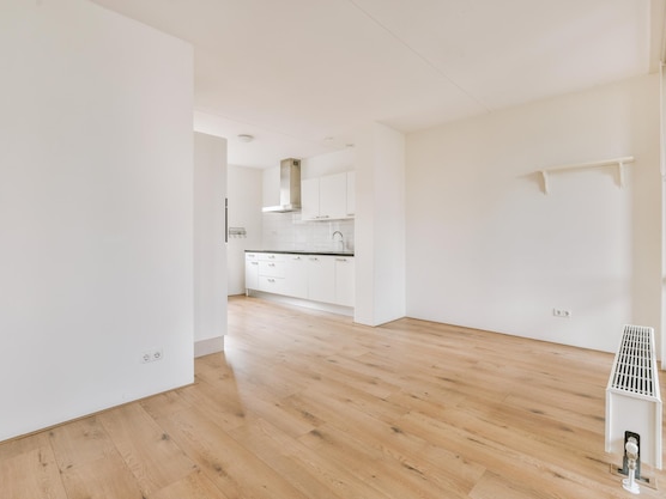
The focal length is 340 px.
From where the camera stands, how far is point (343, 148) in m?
5.62

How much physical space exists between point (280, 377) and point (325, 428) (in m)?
0.84

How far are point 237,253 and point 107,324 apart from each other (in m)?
4.67

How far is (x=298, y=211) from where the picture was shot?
6590 millimetres

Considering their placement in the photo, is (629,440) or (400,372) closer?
(629,440)

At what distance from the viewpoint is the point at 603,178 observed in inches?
130

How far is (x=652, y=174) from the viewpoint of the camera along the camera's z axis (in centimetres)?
306

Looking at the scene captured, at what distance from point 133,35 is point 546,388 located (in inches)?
152

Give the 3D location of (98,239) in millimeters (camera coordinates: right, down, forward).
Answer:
(-1503, -61, 2111)

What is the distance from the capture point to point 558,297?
11.7 feet

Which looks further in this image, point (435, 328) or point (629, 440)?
point (435, 328)

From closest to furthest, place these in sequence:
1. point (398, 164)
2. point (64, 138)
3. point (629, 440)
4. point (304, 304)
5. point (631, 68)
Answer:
1. point (629, 440)
2. point (64, 138)
3. point (631, 68)
4. point (398, 164)
5. point (304, 304)

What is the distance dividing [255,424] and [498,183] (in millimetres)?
3585

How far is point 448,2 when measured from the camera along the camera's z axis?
7.07 feet

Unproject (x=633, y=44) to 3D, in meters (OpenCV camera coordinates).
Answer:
(2.29, -1.57, 2.63)

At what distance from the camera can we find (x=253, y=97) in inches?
136

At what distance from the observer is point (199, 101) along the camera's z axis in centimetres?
352

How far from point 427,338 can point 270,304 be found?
9.72 feet

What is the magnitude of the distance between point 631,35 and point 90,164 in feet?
12.7

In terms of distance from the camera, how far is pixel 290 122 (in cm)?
424

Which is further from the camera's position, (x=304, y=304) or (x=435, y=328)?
(x=304, y=304)

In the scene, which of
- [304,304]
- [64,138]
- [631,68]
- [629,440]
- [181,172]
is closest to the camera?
[629,440]

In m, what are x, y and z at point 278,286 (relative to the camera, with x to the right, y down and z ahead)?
(-0.96, 0.65, 5.83)
